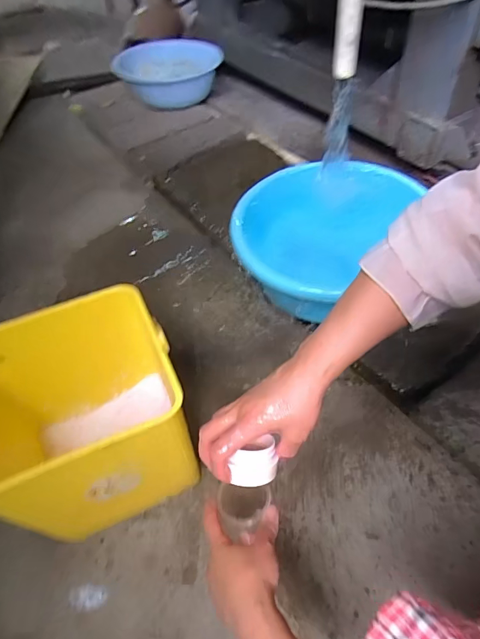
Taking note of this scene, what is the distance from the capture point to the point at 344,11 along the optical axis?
61.4cm

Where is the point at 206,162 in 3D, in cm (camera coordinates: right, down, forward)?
(-8.9, -43.4, 118.4)

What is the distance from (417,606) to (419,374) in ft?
1.795

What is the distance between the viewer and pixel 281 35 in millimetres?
1507

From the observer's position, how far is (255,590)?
1.035 feet

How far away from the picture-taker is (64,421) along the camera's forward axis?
0.661 meters

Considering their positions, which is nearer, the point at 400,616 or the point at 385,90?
the point at 400,616

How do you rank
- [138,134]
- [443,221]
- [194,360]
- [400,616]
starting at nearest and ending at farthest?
[400,616]
[443,221]
[194,360]
[138,134]

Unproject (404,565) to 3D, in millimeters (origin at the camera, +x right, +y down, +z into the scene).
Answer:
(236, 352, 528)

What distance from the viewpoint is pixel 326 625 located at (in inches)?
18.08

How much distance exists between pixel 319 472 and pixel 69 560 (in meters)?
0.375

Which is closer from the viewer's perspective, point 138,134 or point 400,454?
point 400,454

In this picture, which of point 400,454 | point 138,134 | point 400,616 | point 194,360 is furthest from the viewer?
point 138,134

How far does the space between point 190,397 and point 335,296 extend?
30.0 cm

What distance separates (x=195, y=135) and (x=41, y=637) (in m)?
1.206

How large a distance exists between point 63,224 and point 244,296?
0.543 meters

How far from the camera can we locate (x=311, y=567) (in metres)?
0.498

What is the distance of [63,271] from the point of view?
3.078 feet

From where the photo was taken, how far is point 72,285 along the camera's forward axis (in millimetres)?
910

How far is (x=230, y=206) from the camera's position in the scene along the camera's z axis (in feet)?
3.536

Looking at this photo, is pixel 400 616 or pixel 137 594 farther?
pixel 137 594

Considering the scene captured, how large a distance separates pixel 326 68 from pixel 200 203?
0.495 metres

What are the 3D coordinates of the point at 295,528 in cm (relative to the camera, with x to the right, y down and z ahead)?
(7.9, 29.7, 53.7)
